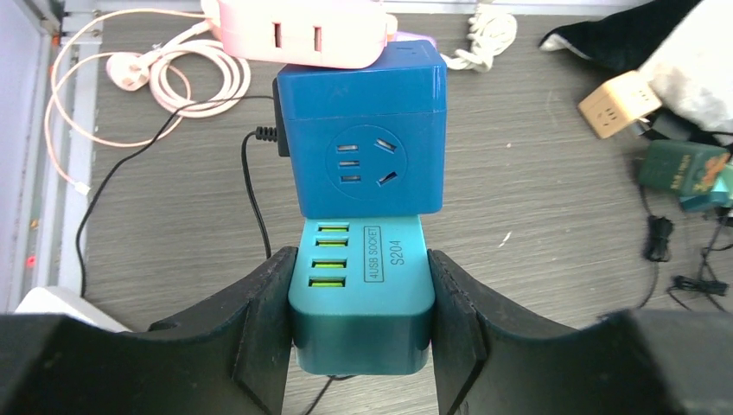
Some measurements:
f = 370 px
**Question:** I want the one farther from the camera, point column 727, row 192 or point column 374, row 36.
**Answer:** point column 727, row 192

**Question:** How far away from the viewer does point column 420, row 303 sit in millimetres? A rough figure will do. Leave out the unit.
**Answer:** 116

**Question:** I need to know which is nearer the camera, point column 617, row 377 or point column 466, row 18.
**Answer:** point column 617, row 377

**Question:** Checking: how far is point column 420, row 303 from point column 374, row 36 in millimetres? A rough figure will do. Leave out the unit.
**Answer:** 83

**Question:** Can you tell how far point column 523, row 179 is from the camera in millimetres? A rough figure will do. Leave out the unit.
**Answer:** 452

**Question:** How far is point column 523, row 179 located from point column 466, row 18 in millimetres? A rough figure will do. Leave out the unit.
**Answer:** 249

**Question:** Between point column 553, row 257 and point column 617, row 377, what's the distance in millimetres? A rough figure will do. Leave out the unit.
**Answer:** 431

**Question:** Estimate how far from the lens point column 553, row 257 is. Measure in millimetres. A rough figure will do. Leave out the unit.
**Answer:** 425

